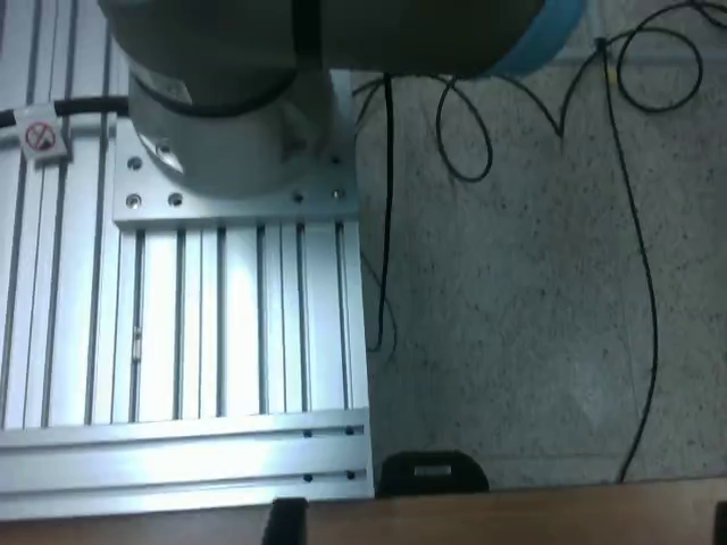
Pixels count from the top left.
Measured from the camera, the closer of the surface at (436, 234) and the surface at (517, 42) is the surface at (517, 42).
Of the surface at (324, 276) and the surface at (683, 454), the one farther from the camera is the surface at (683, 454).
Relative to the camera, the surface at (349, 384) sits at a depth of 20 inches.
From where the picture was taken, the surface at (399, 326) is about 52 inches away.
